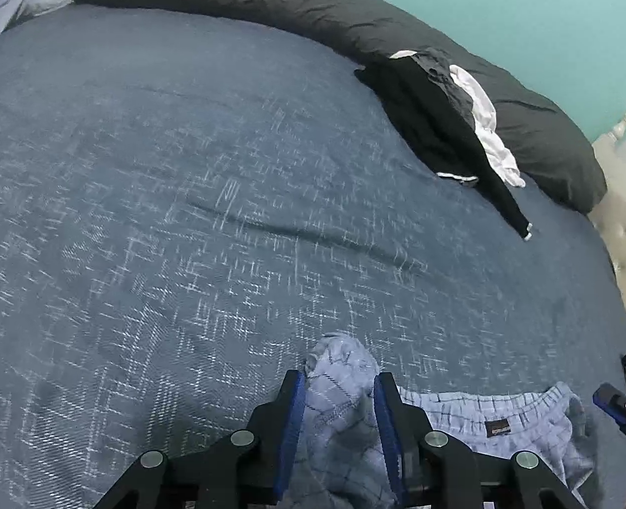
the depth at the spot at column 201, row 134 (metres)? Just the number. 0.242
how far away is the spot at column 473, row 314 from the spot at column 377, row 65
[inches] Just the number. 20.4
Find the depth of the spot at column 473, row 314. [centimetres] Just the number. 25.2
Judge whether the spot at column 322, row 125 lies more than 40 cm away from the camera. No.
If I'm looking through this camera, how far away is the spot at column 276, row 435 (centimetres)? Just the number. 7.5
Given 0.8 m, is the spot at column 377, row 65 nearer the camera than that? Yes.
